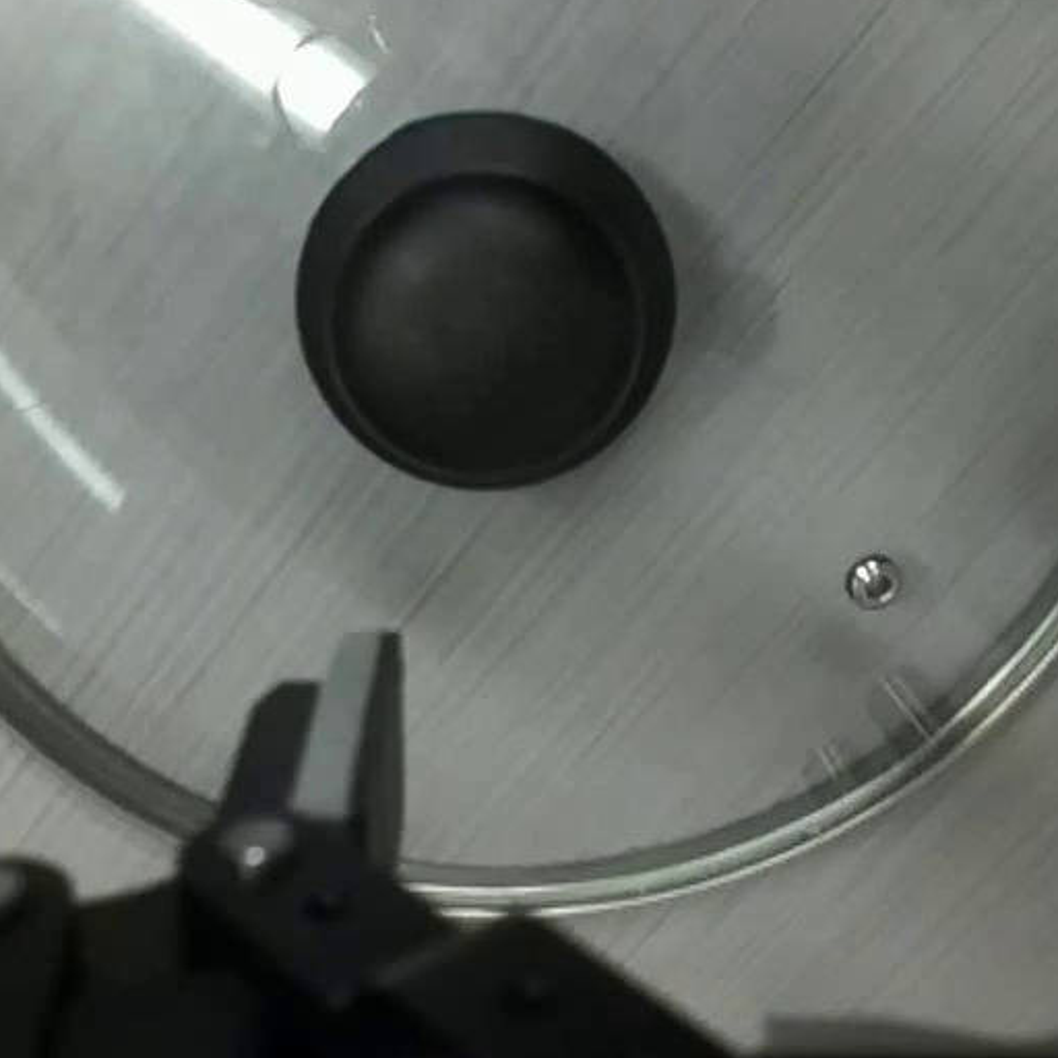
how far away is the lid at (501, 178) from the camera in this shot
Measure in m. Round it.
~0.22 m
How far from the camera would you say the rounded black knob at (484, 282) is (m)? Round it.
~0.22 m
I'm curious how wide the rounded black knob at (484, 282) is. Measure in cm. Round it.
~6 cm
